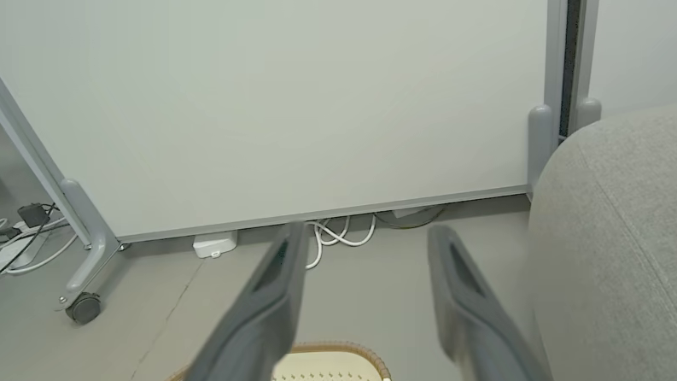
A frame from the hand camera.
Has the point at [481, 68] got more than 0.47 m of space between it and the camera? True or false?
true
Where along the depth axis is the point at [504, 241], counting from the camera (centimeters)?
~78.6 cm
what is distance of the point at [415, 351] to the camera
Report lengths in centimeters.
~62.9 cm
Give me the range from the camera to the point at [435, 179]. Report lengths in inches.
~31.8 in
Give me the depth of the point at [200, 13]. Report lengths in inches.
~27.1 in
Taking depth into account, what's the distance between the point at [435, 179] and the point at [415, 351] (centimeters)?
~33.3 cm
